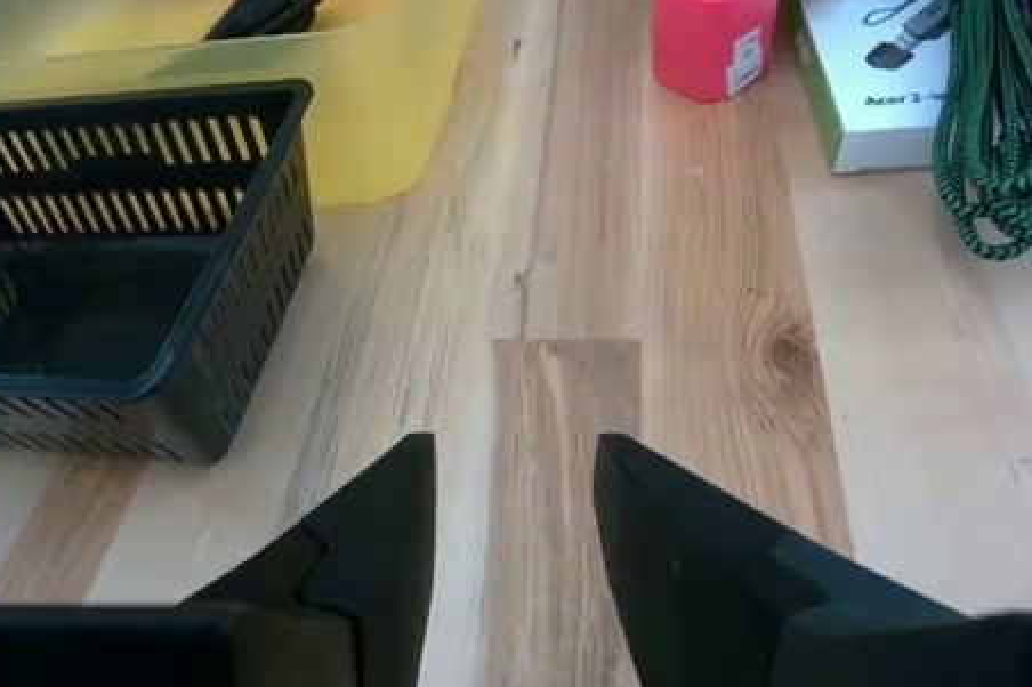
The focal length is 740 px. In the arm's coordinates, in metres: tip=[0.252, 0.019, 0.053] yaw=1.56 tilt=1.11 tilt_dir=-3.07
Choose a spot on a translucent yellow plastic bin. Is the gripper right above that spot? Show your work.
Translucent yellow plastic bin: pixel (23, 10)
Spot straight below the gripper: (552, 635)
Offset right in the picture ~ -0.241 m
Offset up in the picture ~ 0.325 m
Picture right, in the arm's axes = (cos(yaw), sin(yaw)) = (cos(1.56), sin(1.56)) = (0.011, 1.000)
Picture up, in the arm's axes = (-sin(yaw), cos(yaw)) = (-1.000, 0.011)
Move = offset right * picture right + offset up * picture up = -0.241 * (0.011, 1.000) + 0.325 * (-1.000, 0.011) = (-0.328, -0.237) m
Goal = tip + move = (0.252, 0.019) + (-0.328, -0.237) = (-0.076, -0.218) m
Distance to move = sqrt((-0.328)**2 + (-0.237)**2) = 0.405 m
Lined up (within 0.02 m)? 0.405 >= 0.02, so no
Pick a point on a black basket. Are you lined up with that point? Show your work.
Black basket: pixel (19, 291)
Spot straight below the gripper: (552, 635)
Offset right in the picture ~ -0.174 m
Offset up in the picture ~ 0.129 m
Picture right, in the arm's axes = (cos(yaw), sin(yaw)) = (cos(1.56), sin(1.56)) = (0.011, 1.000)
Picture up, in the arm's axes = (-sin(yaw), cos(yaw)) = (-1.000, 0.011)
Move = offset right * picture right + offset up * picture up = -0.174 * (0.011, 1.000) + 0.129 * (-1.000, 0.011) = (-0.131, -0.173) m
Goal = tip + move = (0.252, 0.019) + (-0.131, -0.173) = (0.121, -0.154) m
Distance to move = sqrt((-0.131)**2 + (-0.173)**2) = 0.217 m
Lined up (within 0.02 m)? 0.217 >= 0.02, so no
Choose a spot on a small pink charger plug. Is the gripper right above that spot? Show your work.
Small pink charger plug: pixel (713, 3)
Spot straight below the gripper: (552, 635)
Offset right in the picture ~ 0.070 m
Offset up in the picture ~ 0.173 m
Picture right, in the arm's axes = (cos(yaw), sin(yaw)) = (cos(1.56), sin(1.56)) = (0.011, 1.000)
Picture up, in the arm's axes = (-sin(yaw), cos(yaw)) = (-1.000, 0.011)
Move = offset right * picture right + offset up * picture up = 0.070 * (0.011, 1.000) + 0.173 * (-1.000, 0.011) = (-0.172, 0.072) m
Goal = tip + move = (0.252, 0.019) + (-0.172, 0.072) = (0.080, 0.091) m
Distance to move = sqrt((-0.172)**2 + 0.072**2) = 0.186 m
Lined up (within 0.02 m)? 0.186 >= 0.02, so no
